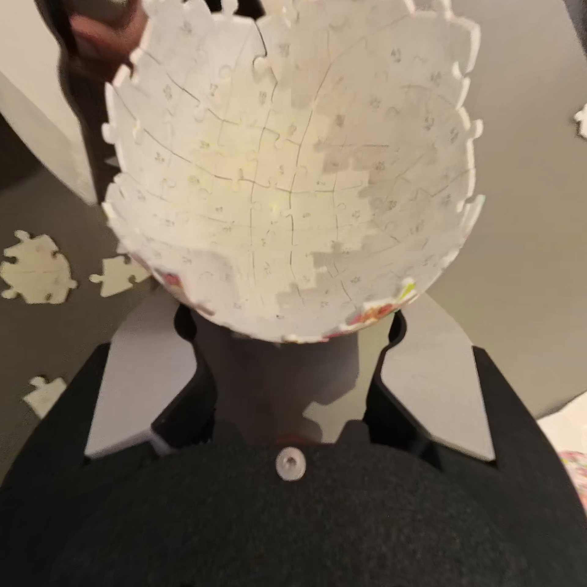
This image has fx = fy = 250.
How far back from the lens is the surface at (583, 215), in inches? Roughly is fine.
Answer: 7
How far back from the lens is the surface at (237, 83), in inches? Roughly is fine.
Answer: 4
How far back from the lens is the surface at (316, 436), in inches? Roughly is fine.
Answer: 6
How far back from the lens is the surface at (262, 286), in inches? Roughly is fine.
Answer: 5
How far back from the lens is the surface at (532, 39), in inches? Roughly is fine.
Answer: 7
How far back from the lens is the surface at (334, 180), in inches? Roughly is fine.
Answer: 5
